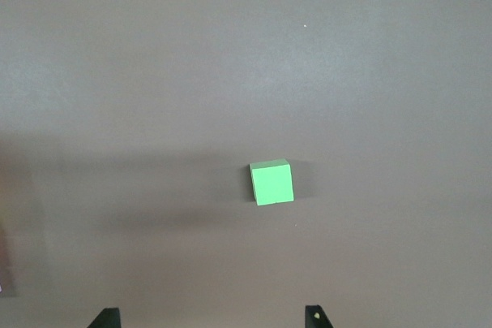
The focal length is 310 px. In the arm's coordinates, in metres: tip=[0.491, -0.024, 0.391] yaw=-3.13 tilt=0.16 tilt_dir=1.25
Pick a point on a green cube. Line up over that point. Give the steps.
Green cube: pixel (271, 176)
Where the gripper would land: (237, 170)
Error right in the picture: about 0.054 m
Error up in the picture: about 0.000 m
Picture right, in the arm's axes = (cos(yaw), sin(yaw)) = (cos(-3.13), sin(-3.13)) = (-1.000, -0.012)
Picture up, in the arm's axes = (-sin(yaw), cos(yaw)) = (0.012, -1.000)
Move = error right * picture right + error up * picture up = 0.054 * (-1.000, -0.012) + 0.000 * (0.012, -1.000) = (-0.054, -0.001) m
Target = tip + move = (0.491, -0.024) + (-0.054, -0.001) = (0.437, -0.025) m
Length of the move = sqrt((-0.054)^2 + (-0.001)^2) = 0.054 m
Lined up before the move (within 0.02 m)? 0.054 >= 0.02, so no
